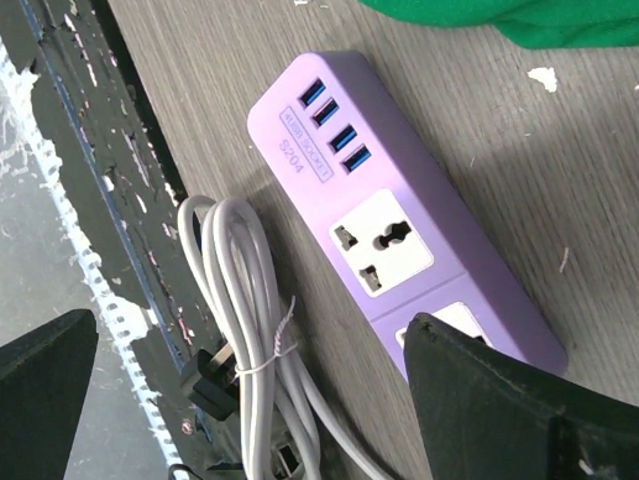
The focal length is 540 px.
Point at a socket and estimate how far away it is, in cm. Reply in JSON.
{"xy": [410, 251], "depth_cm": 19.9}
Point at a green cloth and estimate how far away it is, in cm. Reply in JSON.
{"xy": [562, 0], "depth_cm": 15.0}
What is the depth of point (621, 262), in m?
0.18
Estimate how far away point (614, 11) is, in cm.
14.5
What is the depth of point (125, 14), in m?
0.30
